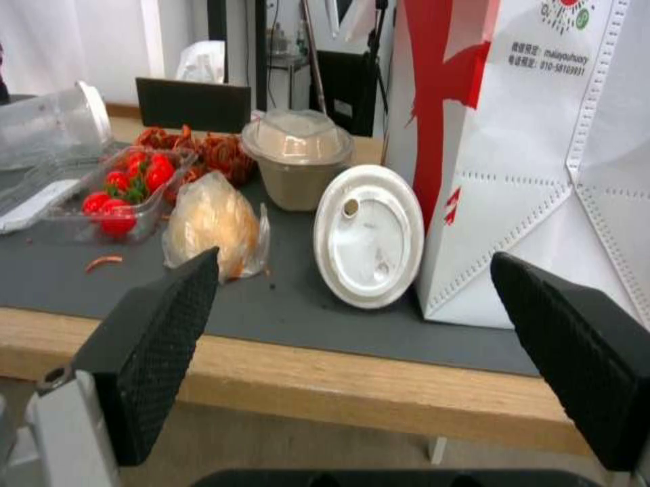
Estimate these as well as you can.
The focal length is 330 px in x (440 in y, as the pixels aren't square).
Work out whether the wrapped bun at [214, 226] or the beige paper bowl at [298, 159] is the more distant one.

the beige paper bowl

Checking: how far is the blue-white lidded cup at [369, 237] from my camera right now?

27.0 cm

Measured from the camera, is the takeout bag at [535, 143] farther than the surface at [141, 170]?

no

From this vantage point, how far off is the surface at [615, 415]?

7.1 cm

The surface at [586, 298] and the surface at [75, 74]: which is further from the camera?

the surface at [75, 74]

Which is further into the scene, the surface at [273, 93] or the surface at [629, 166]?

the surface at [273, 93]

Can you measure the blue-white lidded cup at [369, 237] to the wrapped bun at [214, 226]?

14.5 cm

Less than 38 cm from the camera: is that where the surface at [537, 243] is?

yes

